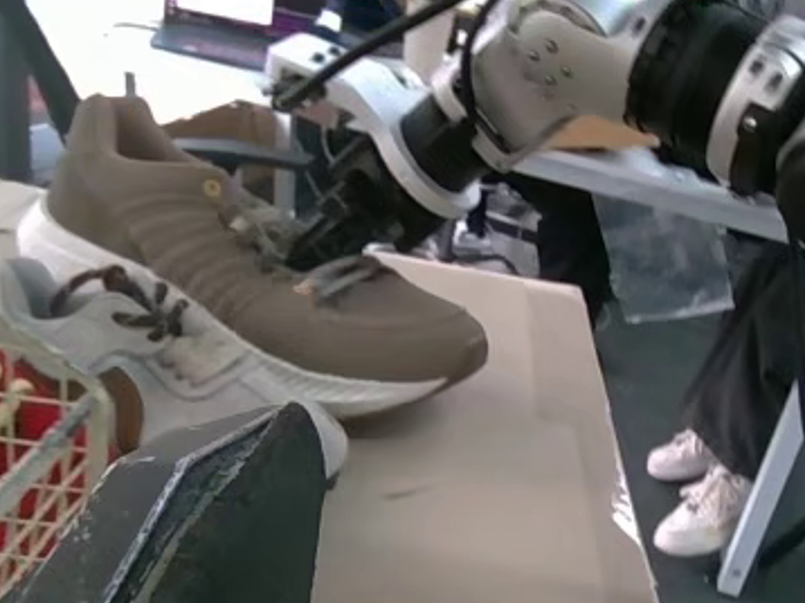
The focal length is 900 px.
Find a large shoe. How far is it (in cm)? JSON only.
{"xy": [360, 343], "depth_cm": 40.6}
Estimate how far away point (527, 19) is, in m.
0.363
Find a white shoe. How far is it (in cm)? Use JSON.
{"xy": [192, 376], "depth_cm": 35.8}
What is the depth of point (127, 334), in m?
0.356
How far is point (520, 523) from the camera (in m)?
0.398
